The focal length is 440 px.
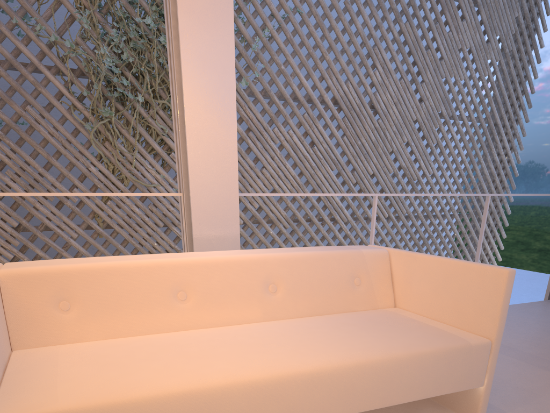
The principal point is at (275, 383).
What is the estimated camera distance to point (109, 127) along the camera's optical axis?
2.44 m

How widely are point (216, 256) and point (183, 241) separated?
1.63 feet

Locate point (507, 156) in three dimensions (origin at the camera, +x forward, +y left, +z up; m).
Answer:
(4.15, -2.19, 2.14)

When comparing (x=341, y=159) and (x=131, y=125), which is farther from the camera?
(x=341, y=159)

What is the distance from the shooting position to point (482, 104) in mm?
3720

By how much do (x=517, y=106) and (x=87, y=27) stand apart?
359 cm

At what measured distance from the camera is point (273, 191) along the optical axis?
10.3 feet

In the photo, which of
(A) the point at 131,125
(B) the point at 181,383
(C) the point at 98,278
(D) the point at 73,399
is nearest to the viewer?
(D) the point at 73,399

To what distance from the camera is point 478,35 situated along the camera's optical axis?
3.45 metres

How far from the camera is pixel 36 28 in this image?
2110mm

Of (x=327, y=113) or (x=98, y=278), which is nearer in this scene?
(x=98, y=278)

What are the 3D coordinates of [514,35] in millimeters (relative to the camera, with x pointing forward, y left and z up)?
(3700, -2008, 2916)

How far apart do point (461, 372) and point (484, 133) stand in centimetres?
391

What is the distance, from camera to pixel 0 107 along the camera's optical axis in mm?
2246

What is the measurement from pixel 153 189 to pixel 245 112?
0.78m

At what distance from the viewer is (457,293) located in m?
1.01

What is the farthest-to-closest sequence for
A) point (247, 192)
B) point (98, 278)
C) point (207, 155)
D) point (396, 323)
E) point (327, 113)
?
point (327, 113)
point (247, 192)
point (207, 155)
point (396, 323)
point (98, 278)

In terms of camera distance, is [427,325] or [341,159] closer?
[427,325]

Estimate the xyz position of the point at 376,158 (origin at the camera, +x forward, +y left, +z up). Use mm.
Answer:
(3392, -777, 1733)

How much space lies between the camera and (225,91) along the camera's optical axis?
122 centimetres

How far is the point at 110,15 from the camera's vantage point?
2.42 meters

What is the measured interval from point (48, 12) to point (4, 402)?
2.56m

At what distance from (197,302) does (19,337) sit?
1.21 ft
